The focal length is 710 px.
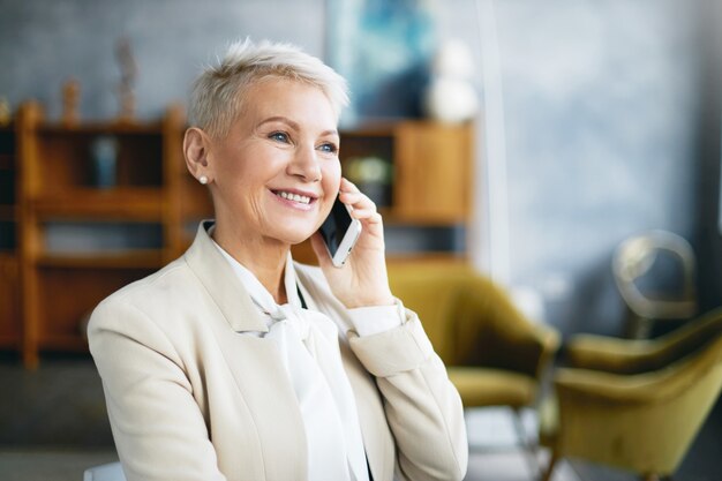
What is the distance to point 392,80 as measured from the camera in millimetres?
4523

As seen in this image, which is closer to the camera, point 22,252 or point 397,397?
point 397,397

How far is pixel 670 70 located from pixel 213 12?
294cm

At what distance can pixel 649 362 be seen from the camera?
2.47 metres

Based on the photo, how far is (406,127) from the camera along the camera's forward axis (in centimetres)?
425

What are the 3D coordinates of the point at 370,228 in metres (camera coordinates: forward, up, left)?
(0.93, 0.02, -0.01)

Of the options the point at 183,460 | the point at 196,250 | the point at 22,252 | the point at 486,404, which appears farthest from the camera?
the point at 22,252

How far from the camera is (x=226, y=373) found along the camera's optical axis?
82cm

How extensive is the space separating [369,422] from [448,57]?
3603mm

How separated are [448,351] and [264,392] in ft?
6.77

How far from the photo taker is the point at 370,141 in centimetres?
448

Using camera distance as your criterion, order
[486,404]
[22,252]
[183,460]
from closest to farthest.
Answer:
[183,460], [486,404], [22,252]

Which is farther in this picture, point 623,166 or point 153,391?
point 623,166

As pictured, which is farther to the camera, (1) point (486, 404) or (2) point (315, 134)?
(1) point (486, 404)

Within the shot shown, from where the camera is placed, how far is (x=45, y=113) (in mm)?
4566

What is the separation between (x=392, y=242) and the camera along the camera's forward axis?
15.1ft

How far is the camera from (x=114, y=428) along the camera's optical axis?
0.77 metres

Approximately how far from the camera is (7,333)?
4.30 m

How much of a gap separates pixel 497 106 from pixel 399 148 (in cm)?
75

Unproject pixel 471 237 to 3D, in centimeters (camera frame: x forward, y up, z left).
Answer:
(434, 2, -67)

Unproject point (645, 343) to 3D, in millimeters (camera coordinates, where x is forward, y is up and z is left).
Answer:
(4043, -586, -1623)

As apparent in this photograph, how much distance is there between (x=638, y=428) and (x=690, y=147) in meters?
3.06

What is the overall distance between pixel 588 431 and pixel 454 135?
8.14ft
